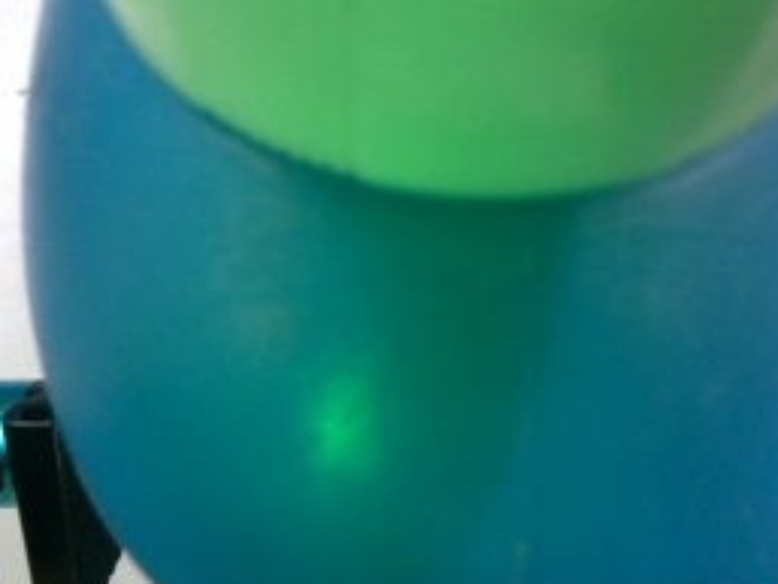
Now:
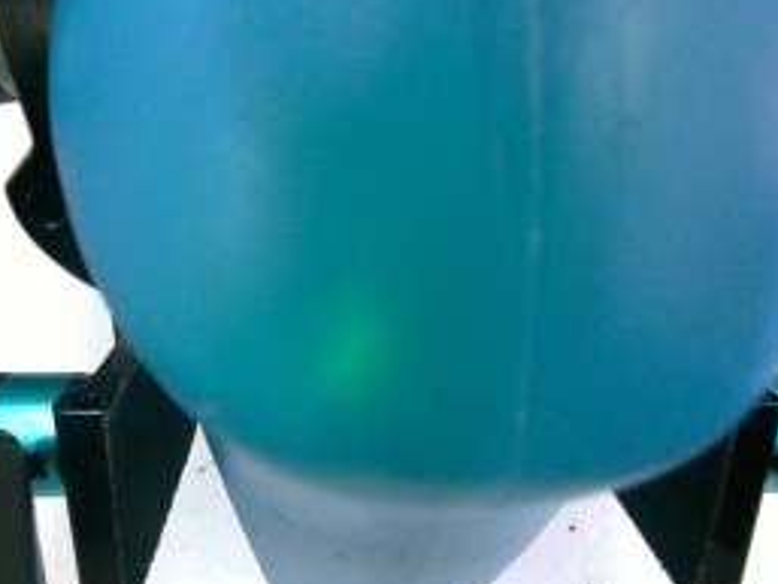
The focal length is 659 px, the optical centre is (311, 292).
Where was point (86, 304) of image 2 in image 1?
out of view
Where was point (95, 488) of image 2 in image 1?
moved
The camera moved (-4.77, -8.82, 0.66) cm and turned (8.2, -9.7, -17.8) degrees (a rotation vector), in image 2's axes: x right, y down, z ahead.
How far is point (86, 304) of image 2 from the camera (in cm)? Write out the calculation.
Match in image 1: out of view, so can't triangulate
Depth ≈ 27.6 cm
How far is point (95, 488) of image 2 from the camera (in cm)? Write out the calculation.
Match in image 1: it moved, so can't triangulate
Depth ≈ 7.0 cm
